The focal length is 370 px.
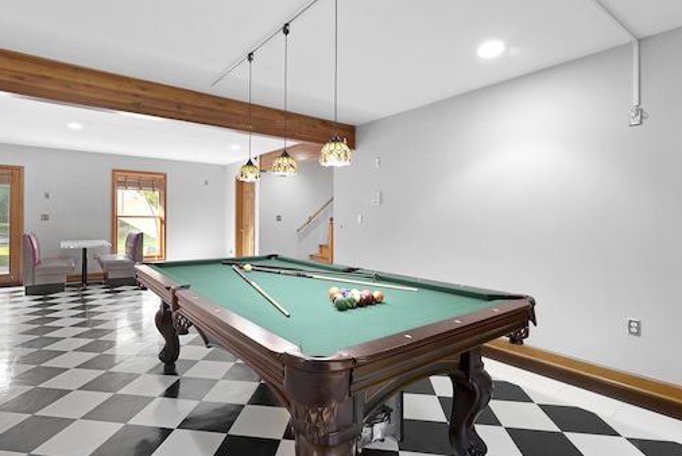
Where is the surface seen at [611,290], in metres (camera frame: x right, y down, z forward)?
(1.96, 0.46, 2.86)

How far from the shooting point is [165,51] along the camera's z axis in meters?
2.73

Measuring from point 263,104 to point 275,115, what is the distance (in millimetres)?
210

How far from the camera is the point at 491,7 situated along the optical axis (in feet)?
7.39

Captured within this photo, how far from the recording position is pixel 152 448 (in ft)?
6.22

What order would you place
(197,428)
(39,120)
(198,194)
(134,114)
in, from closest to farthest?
(197,428), (134,114), (39,120), (198,194)

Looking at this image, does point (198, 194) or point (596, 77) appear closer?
point (596, 77)

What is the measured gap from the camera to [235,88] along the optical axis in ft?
11.6

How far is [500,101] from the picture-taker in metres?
3.44

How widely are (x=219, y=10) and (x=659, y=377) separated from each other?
146 inches

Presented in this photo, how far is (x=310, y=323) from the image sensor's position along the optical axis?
1626 millimetres

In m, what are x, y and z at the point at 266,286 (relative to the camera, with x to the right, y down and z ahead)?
(-0.50, 0.38, 2.40)

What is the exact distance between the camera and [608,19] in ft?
8.00

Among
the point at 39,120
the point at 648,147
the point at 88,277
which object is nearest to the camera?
the point at 648,147

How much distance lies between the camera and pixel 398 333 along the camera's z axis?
1400 mm

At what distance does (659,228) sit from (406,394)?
2.04m

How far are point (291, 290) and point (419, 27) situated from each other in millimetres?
1899

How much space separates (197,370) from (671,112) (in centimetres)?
384

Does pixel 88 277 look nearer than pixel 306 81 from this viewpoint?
No

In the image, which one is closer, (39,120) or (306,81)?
(306,81)

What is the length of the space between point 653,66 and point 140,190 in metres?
7.99

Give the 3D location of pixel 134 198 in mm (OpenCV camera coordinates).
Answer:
(-4355, -612, 7468)

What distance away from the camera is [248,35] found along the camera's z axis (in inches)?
98.7
